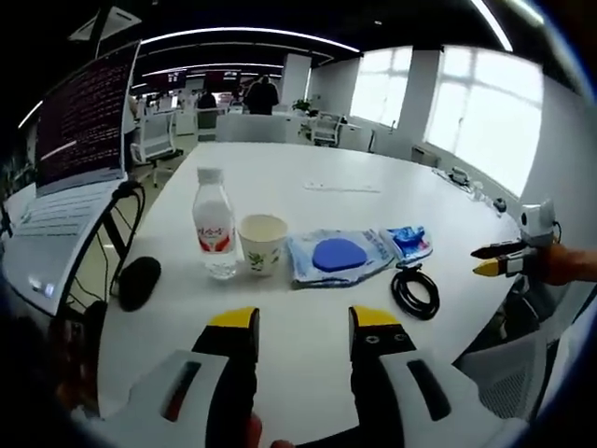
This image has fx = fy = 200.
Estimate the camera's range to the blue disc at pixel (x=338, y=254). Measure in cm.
About 35.7 cm
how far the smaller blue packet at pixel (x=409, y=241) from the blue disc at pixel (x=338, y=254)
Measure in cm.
About 18.9 cm
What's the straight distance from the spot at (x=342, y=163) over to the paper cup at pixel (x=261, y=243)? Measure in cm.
About 76.5 cm
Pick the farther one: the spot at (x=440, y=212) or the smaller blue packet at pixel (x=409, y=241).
The spot at (x=440, y=212)
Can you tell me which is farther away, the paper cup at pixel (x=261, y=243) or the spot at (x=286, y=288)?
The spot at (x=286, y=288)
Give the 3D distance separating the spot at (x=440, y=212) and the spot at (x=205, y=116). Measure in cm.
About 260.4 cm
